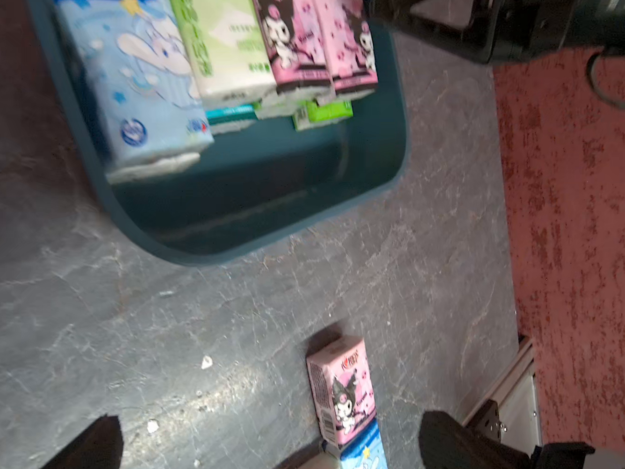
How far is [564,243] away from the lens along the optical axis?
62.7cm

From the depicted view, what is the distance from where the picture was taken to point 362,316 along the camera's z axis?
0.332 meters

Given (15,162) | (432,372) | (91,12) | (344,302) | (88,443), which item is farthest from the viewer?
(432,372)

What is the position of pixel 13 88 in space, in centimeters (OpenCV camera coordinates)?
(-15.5, -7.1, 14.8)

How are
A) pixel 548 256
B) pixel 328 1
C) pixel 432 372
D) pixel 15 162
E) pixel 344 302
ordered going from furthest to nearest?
pixel 548 256
pixel 432 372
pixel 344 302
pixel 328 1
pixel 15 162

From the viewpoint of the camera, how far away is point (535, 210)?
650mm

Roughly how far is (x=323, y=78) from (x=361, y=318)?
21.4 centimetres

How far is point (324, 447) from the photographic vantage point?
0.282 meters

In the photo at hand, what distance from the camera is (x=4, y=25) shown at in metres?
0.147

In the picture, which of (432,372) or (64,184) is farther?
(432,372)

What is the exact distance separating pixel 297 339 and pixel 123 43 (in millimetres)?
225

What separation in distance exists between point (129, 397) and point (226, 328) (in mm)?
74

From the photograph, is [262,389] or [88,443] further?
[262,389]

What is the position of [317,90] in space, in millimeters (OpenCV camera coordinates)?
(2, -94, 230)

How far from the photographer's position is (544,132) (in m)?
0.623

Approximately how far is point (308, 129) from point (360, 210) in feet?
0.320

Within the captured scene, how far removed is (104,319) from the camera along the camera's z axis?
16.9 centimetres

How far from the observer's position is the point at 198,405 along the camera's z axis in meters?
0.205

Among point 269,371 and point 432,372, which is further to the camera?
point 432,372

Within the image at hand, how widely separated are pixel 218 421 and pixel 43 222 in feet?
0.542

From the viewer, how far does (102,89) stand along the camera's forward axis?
124mm

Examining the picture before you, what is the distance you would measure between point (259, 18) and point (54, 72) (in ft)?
0.391

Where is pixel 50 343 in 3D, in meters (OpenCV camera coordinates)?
(-0.141, 0.055, 0.150)
